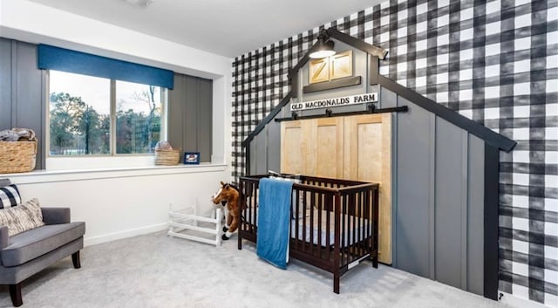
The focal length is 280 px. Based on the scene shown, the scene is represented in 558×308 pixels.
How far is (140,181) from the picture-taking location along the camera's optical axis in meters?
3.56

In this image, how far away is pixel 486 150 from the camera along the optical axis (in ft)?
6.77

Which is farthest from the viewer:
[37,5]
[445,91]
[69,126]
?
[69,126]

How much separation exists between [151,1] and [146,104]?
5.66 feet

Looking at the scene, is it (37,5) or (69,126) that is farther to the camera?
(69,126)

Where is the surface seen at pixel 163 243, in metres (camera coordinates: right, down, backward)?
(-1.34, 1.04, -3.20)

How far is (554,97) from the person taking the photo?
1842 millimetres

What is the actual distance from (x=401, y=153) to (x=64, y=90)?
387 cm

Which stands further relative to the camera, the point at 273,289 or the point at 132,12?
the point at 132,12

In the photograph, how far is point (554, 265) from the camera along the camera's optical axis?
1.85m

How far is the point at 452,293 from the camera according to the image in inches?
84.1

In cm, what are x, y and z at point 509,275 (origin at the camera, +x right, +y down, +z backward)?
(168, 88, -201)

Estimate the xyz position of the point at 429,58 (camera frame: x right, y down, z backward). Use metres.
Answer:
(1.30, -0.82, -2.39)

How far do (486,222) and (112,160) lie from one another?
13.5ft

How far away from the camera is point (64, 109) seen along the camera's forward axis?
3355 millimetres

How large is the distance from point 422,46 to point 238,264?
2.60m

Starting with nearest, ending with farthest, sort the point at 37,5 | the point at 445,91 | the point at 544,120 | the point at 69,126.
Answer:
1. the point at 544,120
2. the point at 445,91
3. the point at 37,5
4. the point at 69,126

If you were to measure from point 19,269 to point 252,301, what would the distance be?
5.39 feet

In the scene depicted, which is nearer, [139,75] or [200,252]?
[200,252]

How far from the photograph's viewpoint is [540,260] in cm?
190

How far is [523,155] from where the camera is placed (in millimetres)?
1949

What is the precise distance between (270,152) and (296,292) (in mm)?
2013

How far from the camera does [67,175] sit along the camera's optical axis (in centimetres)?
301
